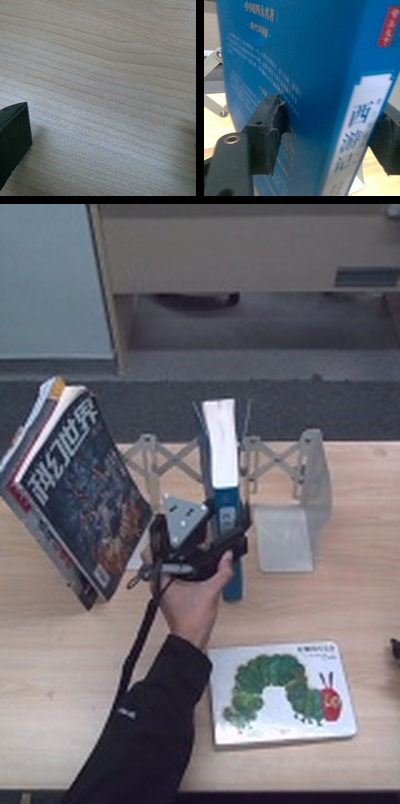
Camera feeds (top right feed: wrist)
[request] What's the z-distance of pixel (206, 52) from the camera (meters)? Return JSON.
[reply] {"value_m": 1.730}
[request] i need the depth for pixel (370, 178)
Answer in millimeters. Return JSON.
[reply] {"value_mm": 276}
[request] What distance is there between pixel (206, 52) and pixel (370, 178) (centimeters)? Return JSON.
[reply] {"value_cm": 187.9}
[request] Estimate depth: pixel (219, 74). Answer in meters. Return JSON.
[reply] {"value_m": 1.694}
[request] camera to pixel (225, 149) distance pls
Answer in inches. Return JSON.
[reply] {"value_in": 2.4}
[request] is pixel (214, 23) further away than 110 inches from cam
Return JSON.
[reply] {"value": false}
